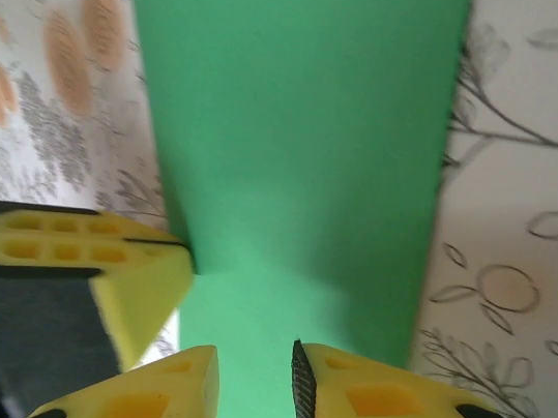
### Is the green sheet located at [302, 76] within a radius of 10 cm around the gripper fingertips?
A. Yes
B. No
A

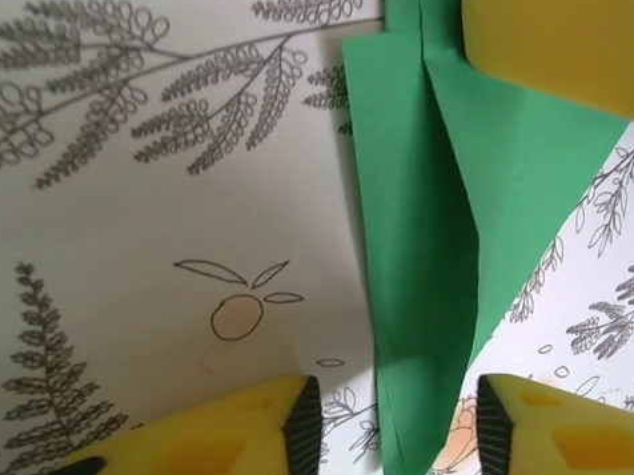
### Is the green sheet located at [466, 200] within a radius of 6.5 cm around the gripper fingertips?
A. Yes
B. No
A

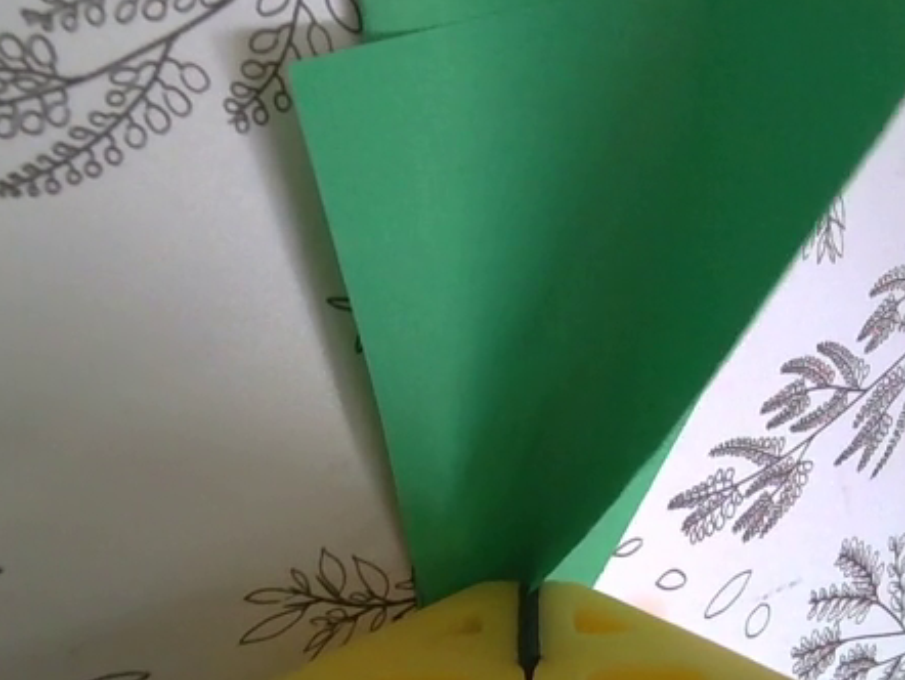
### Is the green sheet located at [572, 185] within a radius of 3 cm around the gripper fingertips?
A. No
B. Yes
A

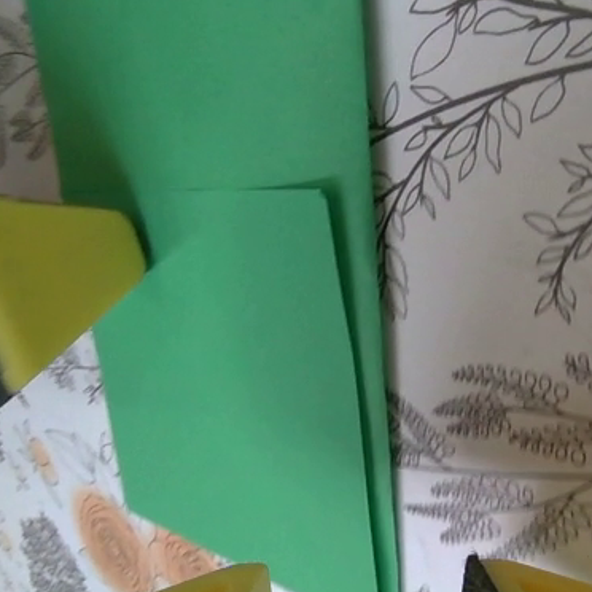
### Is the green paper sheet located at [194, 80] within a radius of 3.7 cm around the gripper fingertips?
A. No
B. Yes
A

